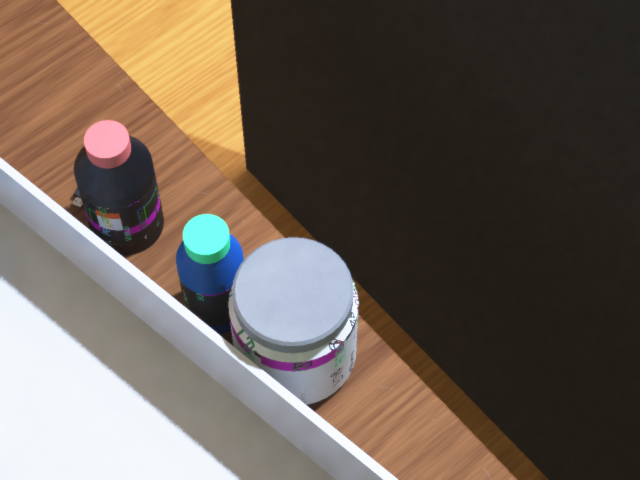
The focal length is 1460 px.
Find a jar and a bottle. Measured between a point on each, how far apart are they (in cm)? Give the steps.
Jar: pixel (296, 316), depth: about 92.8 cm
Bottle: pixel (208, 269), depth: about 95.7 cm
Offset in the image plane: about 6.5 cm
Depth offset = 95.7 - 92.8 = 2.9 cm
Straight-line distance = sqrt(offset in the image plane^2 + depth offset^2) = sqrt(6.5^2 + 2.9^2) = 7.1 cm
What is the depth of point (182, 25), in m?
1.979
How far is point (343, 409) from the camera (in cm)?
100.4
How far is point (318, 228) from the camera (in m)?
1.785
